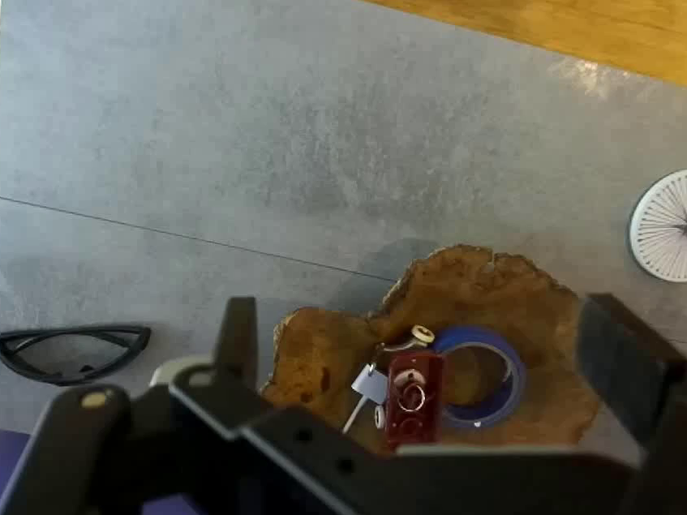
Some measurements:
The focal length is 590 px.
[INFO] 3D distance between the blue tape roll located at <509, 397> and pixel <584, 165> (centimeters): 21.3
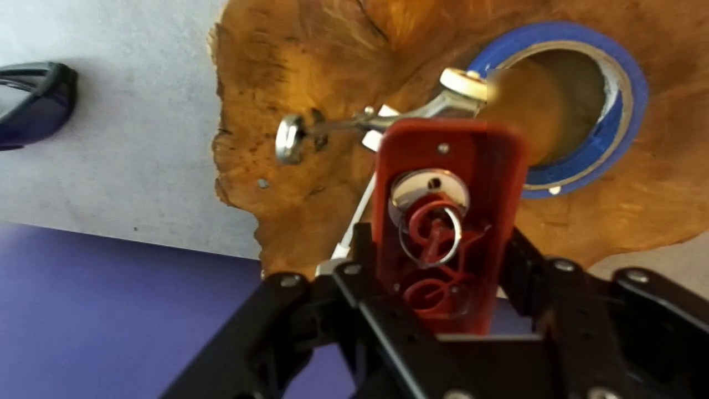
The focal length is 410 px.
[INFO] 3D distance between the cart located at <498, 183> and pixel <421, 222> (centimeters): 3.1
